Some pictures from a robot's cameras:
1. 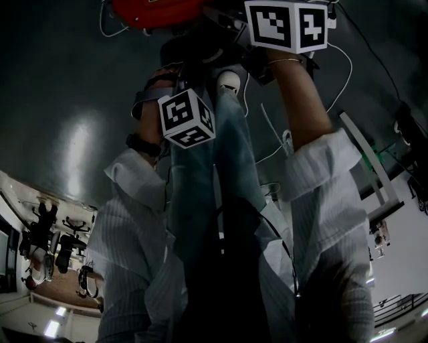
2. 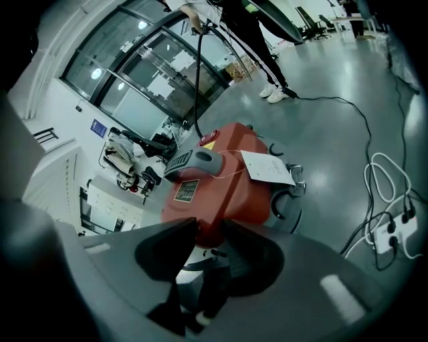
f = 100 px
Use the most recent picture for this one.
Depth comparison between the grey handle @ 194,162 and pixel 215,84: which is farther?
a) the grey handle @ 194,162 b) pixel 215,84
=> b
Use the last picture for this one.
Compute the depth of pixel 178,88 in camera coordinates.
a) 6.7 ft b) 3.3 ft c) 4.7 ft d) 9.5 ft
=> a
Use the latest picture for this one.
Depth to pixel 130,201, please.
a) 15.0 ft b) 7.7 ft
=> b
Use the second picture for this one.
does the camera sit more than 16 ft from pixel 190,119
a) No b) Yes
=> a
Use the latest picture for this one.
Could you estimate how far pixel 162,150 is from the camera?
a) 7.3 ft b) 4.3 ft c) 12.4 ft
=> a
